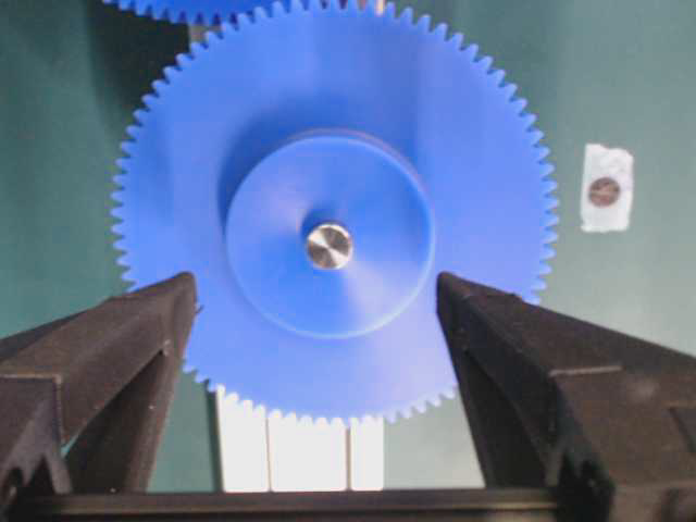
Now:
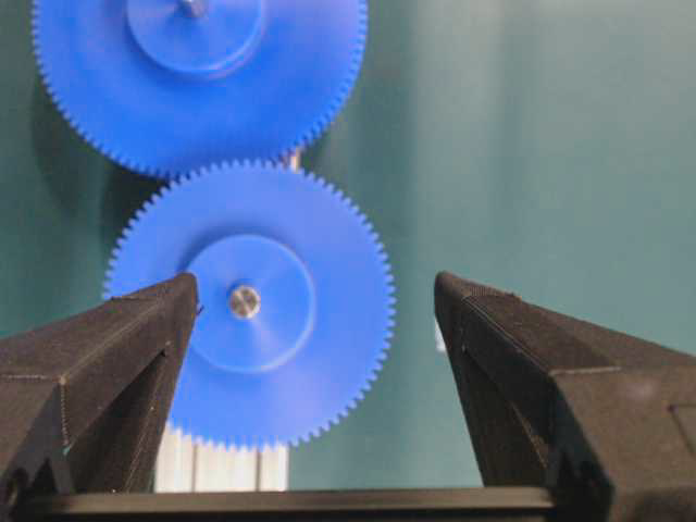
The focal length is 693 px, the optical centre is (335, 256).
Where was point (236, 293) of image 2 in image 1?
[315, 235]
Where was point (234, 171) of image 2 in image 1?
[288, 18]
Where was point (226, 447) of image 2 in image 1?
[313, 421]
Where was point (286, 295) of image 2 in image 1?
[392, 228]
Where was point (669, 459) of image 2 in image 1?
on the gripper
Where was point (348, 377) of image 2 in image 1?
hidden
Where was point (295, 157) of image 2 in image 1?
out of view
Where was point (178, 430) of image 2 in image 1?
[247, 401]
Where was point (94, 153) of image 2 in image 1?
out of view
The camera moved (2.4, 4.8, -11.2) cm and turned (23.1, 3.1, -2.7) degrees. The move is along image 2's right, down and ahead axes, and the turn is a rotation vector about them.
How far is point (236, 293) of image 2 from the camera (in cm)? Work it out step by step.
In image 1: (315, 235)
Lens distortion: small
Without the rotation = (315, 235) rotated by (-23.1, -3.1, 2.7) degrees = (268, 525)
Parallax in y = 525 - 293 = 232 px
Pixels from centre = 525 - 256 = 269 px
Depth = (focal length * move down - pixels from centre * move ahead) / parallax = (693 * 4.8 - 269 * (-11.2)) / 232 = (3326.4 - (-3012.8)) / 232 = 6339.2 / 232 = 27.3 cm
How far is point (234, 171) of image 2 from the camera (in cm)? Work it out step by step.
In image 1: (288, 18)
Lens distortion: small
Without the rotation = (288, 18) rotated by (-23.1, -3.1, 2.7) degrees = (257, 303)
Parallax in y = 303 - 171 = 132 px
Pixels from centre = 303 - 256 = 47 px
Depth = (focal length * move down - pixels from centre * move ahead) / parallax = (693 * 4.8 - 47 * (-11.2)) / 132 = (3326.4 - (-526.4)) / 132 = 3852.8 / 132 = 29.2 cm
